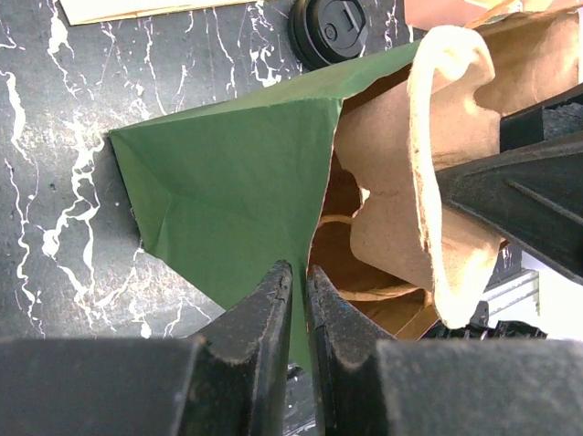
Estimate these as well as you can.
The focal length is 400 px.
[request] Compared with the jaws, is the green bag near (x=241, y=161) on the left or the right?
[reply] left
[request] right shift needed to reach the black lid near (x=328, y=20)?
[reply] yep
[request] In the direction the fingers point, how far is the green bag near (x=241, y=161) ahead of the jaws (cm)? Leave out the unit.
[reply] 4
